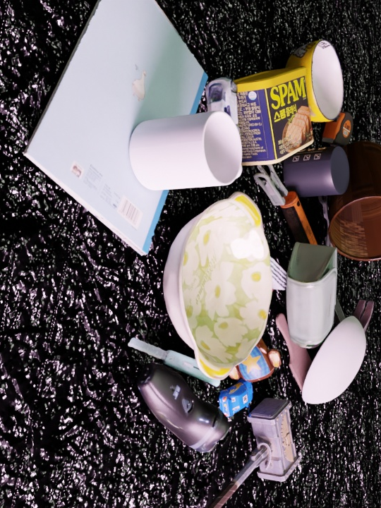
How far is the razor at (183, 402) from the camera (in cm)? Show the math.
Edge pixels: (141, 372), (218, 442)
True size across the view ≈ 11.2 cm
Size in pixels = √((218 - 141)² + (442 - 372)²) = 104 px
Focal length ≈ 650 px
Depth = focal length × true size / size in pixels = 650 × 11.2 / 104 = 70.0 cm
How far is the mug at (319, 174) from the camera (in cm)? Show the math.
Edge pixels: (282, 171), (349, 171)
True size across the view ≈ 10.2 cm
Size in pixels = 349 - 282 = 67 px
Depth = focal length × true size / size in pixels = 650 × 10.2 / 67 = 99.0 cm
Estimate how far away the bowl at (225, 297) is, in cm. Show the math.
Edge pixels: (210, 205), (226, 376)
True size across the view ≈ 20.0 cm
Size in pixels = √((226 - 210)² + (376 - 205)²) = 172 px
Depth = focal length × true size / size in pixels = 650 × 20.0 / 172 = 75.6 cm
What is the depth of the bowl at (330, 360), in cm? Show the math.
Edge pixels: (357, 319), (306, 403)
True size across the view ≈ 14.9 cm
Size in pixels = √((357 - 306)² + (403 - 319)²) = 98 px
Depth = focal length × true size / size in pixels = 650 × 14.9 / 98 = 98.8 cm
